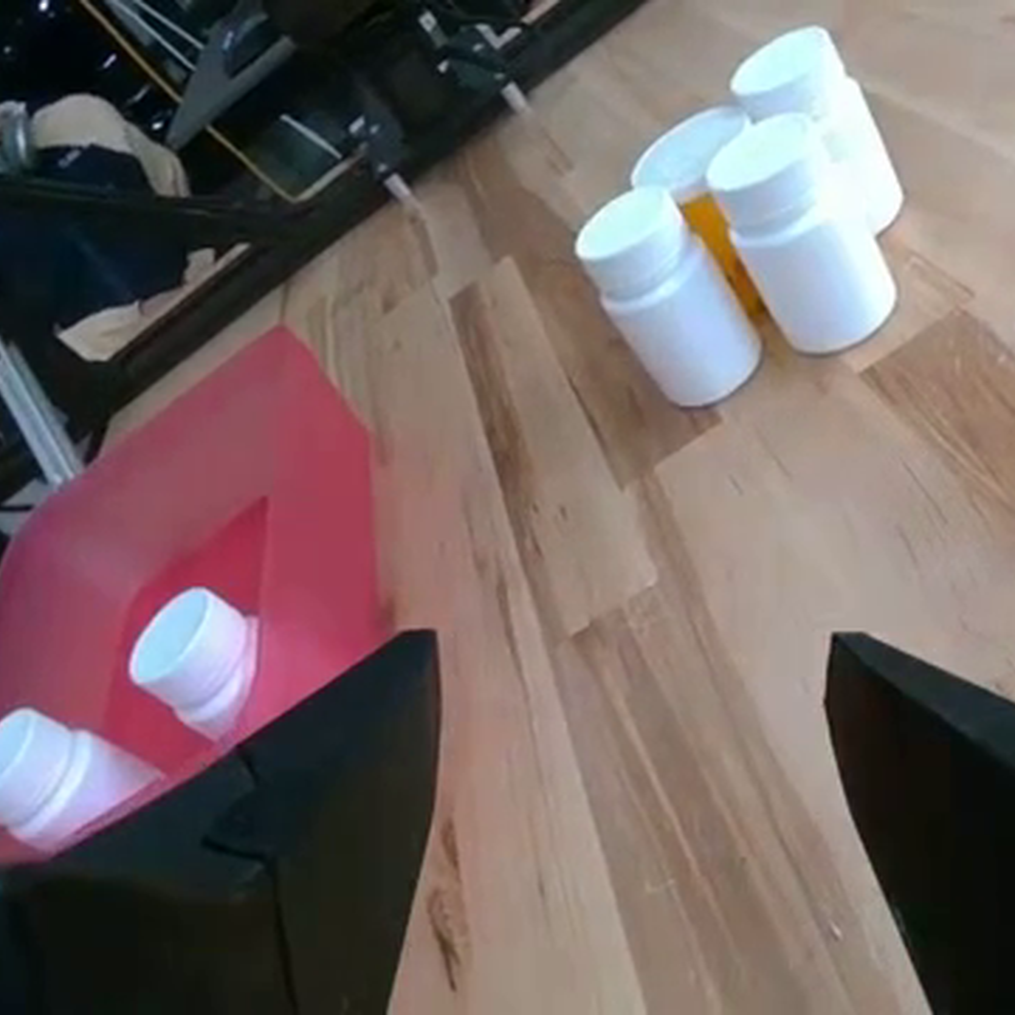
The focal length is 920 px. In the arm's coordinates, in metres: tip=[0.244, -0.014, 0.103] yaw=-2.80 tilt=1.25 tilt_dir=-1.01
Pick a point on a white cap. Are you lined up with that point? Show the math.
White cap: at (635, 235)
Where the gripper would land, going straight down: (958, 981)
Error right in the picture: about -0.015 m
Error up in the picture: about 0.207 m
Picture right, in the arm's axes = (cos(yaw), sin(yaw)) = (cos(-2.80), sin(-2.80)) = (-0.942, -0.335)
Picture up, in the arm's axes = (-sin(yaw), cos(yaw)) = (0.335, -0.942)
Move = error right * picture right + error up * picture up = -0.015 * (-0.942, -0.335) + 0.207 * (0.335, -0.942) = (0.083, -0.190) m
Goal = tip + move = (0.244, -0.014) + (0.083, -0.190) = (0.327, -0.204) m
Distance to move = sqrt(0.083^2 + (-0.190)^2) = 0.207 m
Lined up (within 0.02 m)? 0.207 >= 0.02, so no
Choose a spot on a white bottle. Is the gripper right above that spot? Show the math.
White bottle: at (804, 241)
Where the gripper would land, going straight down: (958, 981)
Error right in the picture: about 0.030 m, after correcting for the viewing angle (in raw pixels, the point is left of the landing spot)
Error up in the picture: about 0.198 m
Picture right, in the arm's axes = (cos(yaw), sin(yaw)) = (cos(-2.80), sin(-2.80)) = (-0.942, -0.335)
Picture up, in the arm's axes = (-sin(yaw), cos(yaw)) = (0.335, -0.942)
Move = error right * picture right + error up * picture up = 0.030 * (-0.942, -0.335) + 0.198 * (0.335, -0.942) = (0.038, -0.197) m
Goal = tip + move = (0.244, -0.014) + (0.038, -0.197) = (0.282, -0.211) m
Distance to move = sqrt(0.038^2 + (-0.197)^2) = 0.201 m
Lined up (within 0.02 m)? 0.201 >= 0.02, so no
